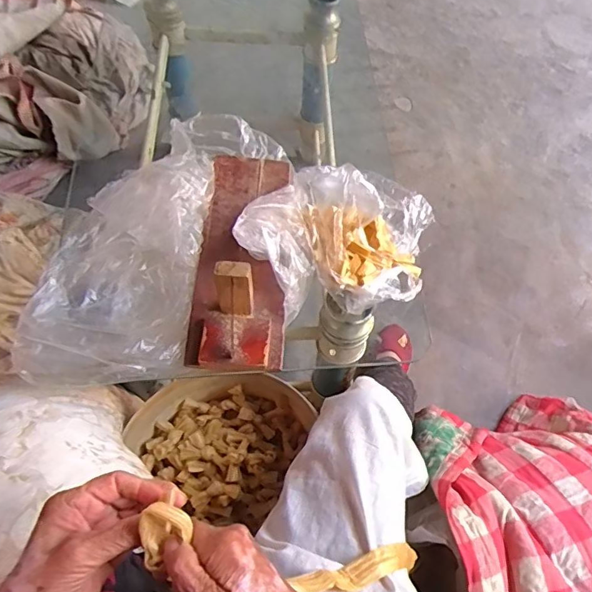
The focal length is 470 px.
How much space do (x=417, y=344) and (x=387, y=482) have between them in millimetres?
617

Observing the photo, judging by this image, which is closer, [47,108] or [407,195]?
[407,195]

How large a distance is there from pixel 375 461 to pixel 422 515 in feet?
0.54

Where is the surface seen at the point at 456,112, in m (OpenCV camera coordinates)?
(0.526, -0.595, 1.541)

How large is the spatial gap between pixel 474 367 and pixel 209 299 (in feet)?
2.36

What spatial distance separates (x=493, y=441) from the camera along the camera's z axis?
30.86 inches

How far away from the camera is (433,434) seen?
2.506 feet

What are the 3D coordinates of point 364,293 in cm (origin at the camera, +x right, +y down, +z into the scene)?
(9.2, -0.2, 62.0)

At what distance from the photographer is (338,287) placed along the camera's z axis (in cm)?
62.5

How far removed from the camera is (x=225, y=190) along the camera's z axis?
28.80 inches

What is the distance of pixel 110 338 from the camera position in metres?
0.61

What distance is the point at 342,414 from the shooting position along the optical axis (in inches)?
23.40

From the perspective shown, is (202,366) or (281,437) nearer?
(202,366)

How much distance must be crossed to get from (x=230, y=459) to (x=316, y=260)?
0.31m

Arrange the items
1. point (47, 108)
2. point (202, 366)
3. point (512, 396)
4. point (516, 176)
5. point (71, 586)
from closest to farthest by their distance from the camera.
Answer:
1. point (71, 586)
2. point (202, 366)
3. point (512, 396)
4. point (47, 108)
5. point (516, 176)

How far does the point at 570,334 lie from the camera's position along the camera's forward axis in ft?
3.64

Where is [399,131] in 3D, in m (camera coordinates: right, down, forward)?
(0.328, -0.509, 1.492)

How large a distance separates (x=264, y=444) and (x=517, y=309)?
0.77 meters

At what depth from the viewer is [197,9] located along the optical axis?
1.10 m

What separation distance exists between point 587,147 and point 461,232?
58.1 centimetres

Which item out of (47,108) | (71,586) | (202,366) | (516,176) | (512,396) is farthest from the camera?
(516,176)

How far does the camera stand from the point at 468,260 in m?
1.23

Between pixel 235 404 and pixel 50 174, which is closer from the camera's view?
pixel 235 404
